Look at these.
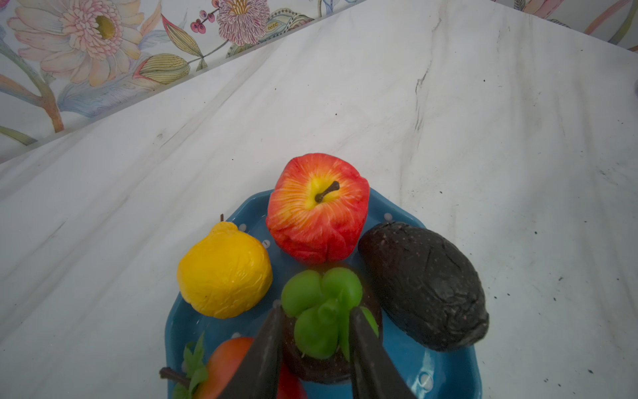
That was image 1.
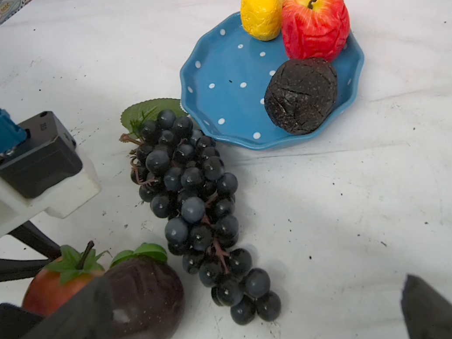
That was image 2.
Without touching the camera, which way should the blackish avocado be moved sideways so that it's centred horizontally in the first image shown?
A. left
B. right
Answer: A
